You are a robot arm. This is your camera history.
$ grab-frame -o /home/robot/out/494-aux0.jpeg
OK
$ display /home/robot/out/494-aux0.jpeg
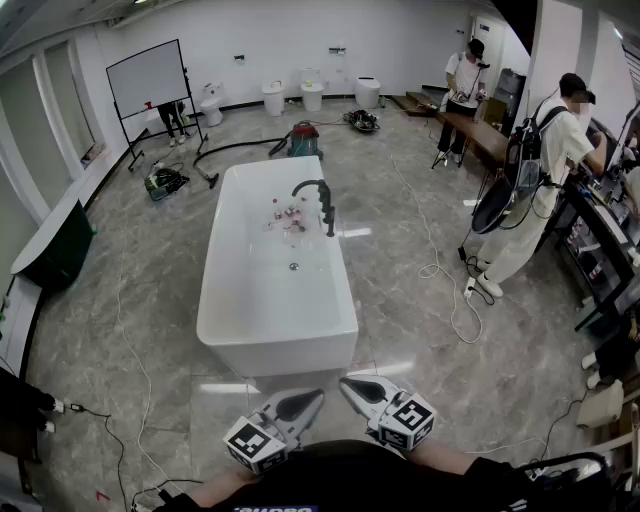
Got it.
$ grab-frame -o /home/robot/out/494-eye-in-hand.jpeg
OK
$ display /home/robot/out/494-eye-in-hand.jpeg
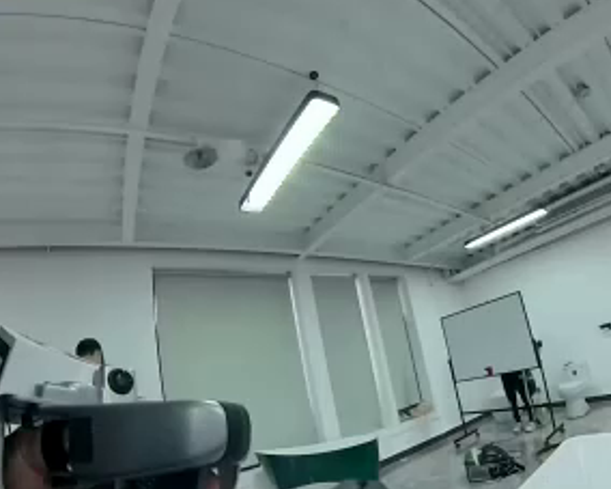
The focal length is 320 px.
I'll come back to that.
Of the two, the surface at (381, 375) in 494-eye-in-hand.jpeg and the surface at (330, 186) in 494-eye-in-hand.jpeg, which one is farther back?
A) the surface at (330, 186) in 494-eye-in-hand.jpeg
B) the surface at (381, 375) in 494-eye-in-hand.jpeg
B
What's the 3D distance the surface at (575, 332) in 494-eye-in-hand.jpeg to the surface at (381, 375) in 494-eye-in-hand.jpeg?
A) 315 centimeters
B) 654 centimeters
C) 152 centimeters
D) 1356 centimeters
A
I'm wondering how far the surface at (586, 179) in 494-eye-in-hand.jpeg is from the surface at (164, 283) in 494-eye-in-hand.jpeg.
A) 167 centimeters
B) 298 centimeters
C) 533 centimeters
C
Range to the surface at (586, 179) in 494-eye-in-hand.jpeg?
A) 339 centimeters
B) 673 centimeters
A
